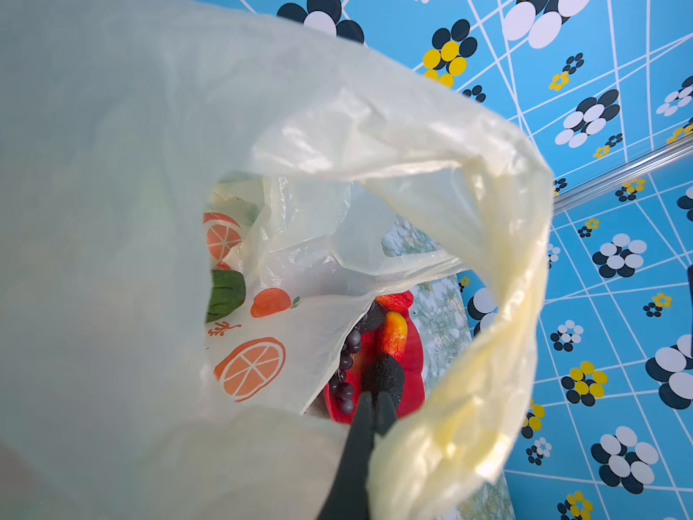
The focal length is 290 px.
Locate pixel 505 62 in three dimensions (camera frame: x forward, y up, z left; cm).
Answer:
(50.9, 35.2, -30.4)

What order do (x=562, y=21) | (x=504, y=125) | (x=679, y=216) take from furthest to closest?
1. (x=679, y=216)
2. (x=562, y=21)
3. (x=504, y=125)

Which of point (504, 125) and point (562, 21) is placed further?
point (562, 21)

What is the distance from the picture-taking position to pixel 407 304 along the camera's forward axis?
471 millimetres

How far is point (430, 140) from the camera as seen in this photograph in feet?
0.191

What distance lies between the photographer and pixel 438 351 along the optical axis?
65.1 centimetres

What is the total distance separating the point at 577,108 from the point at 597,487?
76.9 cm

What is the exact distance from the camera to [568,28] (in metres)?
0.460

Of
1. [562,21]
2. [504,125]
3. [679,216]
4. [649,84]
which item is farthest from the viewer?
[679,216]

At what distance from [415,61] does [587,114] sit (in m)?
0.424

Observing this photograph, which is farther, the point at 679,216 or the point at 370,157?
the point at 679,216

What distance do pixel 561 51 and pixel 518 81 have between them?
0.262 feet

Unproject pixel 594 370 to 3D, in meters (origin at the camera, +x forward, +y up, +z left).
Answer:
(0.656, -0.247, -0.592)

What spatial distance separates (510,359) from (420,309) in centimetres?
62.2

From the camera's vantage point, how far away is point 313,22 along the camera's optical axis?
0.464m

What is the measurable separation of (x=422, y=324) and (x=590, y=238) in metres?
0.534

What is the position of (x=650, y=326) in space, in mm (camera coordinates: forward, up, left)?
(606, -143, -690)

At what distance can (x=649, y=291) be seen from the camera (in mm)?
622

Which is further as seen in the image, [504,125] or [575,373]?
[575,373]

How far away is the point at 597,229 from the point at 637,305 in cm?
20.6

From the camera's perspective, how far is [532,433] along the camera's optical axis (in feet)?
2.324

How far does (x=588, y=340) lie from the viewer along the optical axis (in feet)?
2.224

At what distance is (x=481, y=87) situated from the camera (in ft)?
1.799
